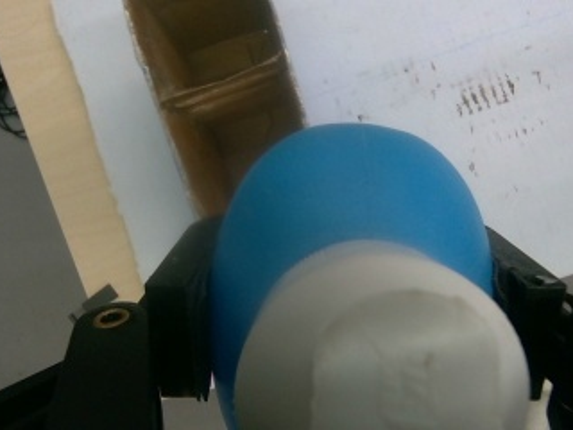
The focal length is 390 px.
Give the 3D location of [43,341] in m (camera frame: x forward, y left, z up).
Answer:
(1.174, 0.725, -0.378)

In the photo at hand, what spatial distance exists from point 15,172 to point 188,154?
3.504 ft

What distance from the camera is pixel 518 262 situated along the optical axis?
83 millimetres

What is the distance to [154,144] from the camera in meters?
0.463

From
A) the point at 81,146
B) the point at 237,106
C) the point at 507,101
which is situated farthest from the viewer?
the point at 81,146

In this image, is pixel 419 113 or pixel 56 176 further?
pixel 56 176

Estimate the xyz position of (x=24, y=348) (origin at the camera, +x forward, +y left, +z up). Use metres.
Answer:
(1.178, 0.786, -0.400)

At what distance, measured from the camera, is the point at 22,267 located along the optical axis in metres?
1.152

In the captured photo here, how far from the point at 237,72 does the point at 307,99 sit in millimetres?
85

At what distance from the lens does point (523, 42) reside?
442 mm

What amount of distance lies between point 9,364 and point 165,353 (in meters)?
1.437

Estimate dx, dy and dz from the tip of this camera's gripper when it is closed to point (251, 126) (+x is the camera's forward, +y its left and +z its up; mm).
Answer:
(335, 53, 109)

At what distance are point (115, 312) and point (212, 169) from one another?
1.061ft

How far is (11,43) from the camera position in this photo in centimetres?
47.0

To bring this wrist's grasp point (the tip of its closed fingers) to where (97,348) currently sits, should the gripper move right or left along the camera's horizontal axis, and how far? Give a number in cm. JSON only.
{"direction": "left", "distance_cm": 4.3}

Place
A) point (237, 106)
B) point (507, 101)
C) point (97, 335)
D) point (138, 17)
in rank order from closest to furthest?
point (97, 335)
point (138, 17)
point (237, 106)
point (507, 101)

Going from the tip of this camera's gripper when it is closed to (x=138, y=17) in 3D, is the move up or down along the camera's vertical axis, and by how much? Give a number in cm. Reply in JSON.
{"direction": "up", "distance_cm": 16.2}

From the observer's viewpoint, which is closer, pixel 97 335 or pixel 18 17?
pixel 97 335

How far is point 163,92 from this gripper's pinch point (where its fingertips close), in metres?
0.243

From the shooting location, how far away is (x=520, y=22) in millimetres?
440

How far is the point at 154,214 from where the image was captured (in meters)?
0.470

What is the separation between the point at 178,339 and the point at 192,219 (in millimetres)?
402

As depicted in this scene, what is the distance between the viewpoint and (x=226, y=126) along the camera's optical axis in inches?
17.50

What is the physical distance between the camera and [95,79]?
1.512 feet

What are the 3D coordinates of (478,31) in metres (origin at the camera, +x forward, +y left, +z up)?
(0.442, -0.223, 0.213)

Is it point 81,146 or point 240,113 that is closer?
point 240,113

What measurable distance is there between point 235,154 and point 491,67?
31.6cm
